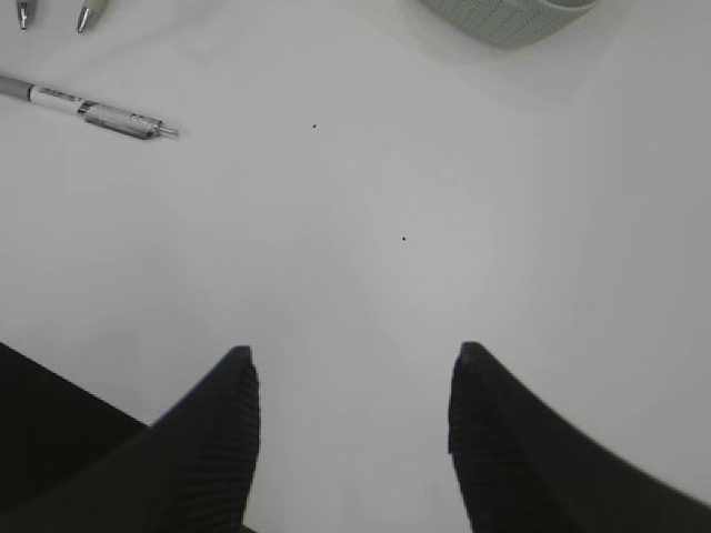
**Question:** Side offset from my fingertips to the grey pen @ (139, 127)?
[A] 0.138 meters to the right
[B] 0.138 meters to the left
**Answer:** [B] 0.138 meters to the left

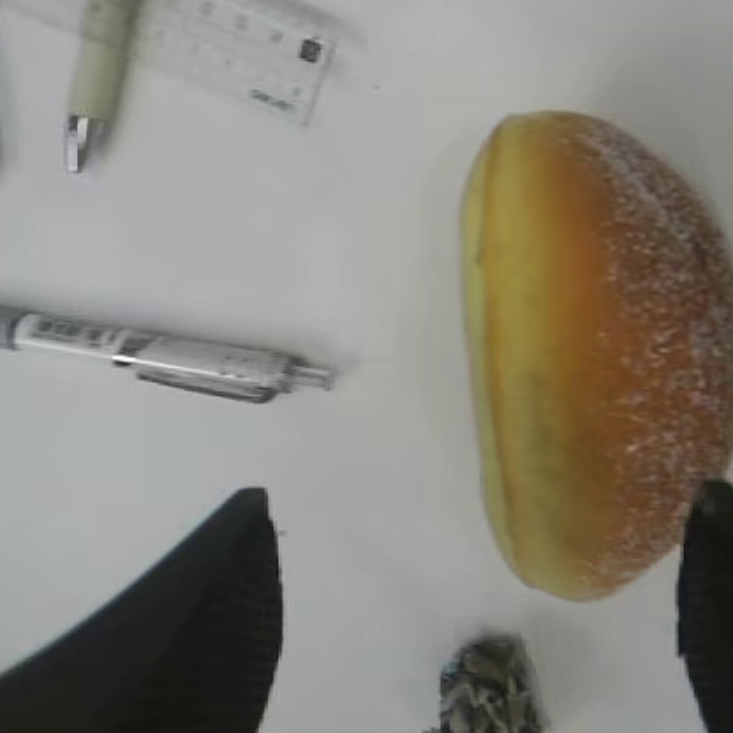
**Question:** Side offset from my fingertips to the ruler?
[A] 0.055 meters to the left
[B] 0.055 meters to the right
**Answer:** [A] 0.055 meters to the left

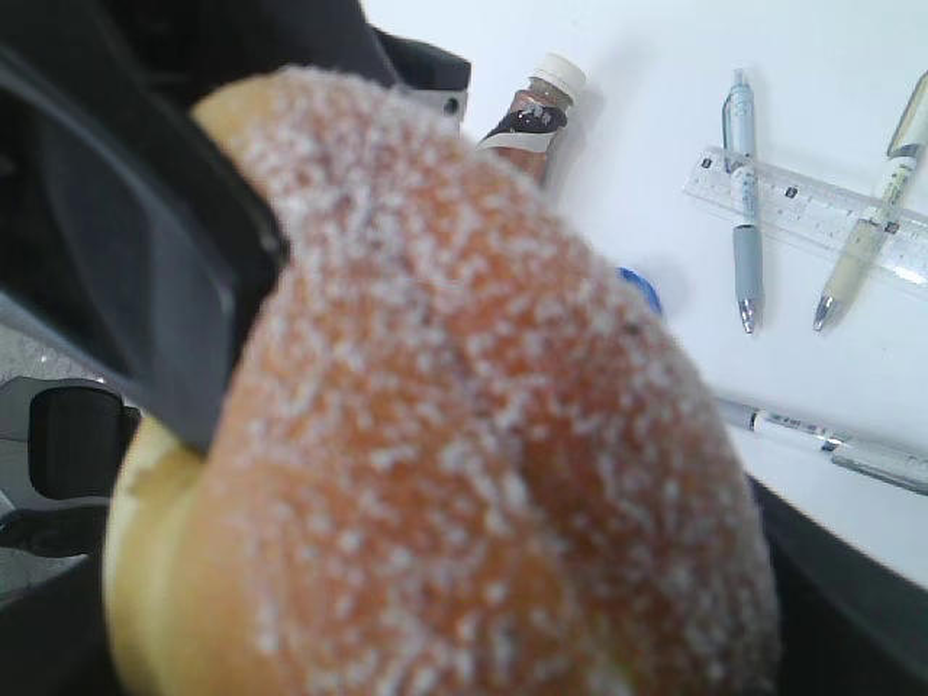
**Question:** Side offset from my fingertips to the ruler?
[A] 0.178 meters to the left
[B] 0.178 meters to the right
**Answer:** [B] 0.178 meters to the right

